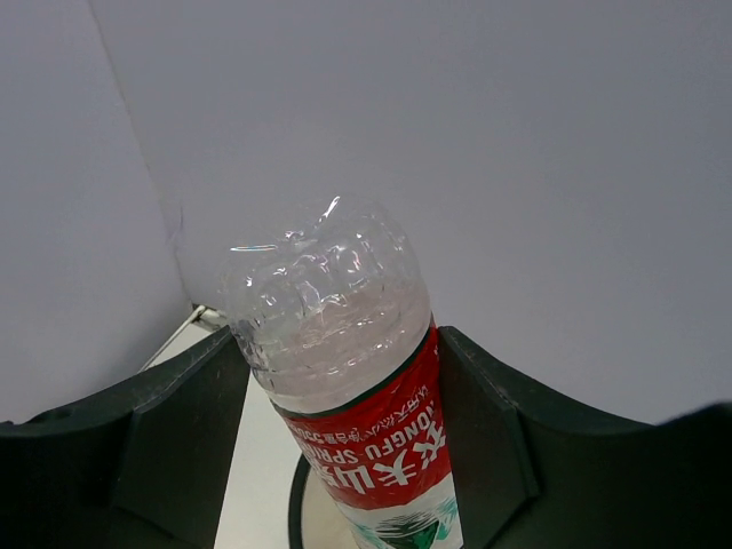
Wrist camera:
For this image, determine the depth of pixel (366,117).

Approximately 37.9 centimetres.

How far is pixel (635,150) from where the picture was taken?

Somewhere near 30.8 centimetres.

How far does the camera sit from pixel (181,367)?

I'd estimate 10.2 centimetres.

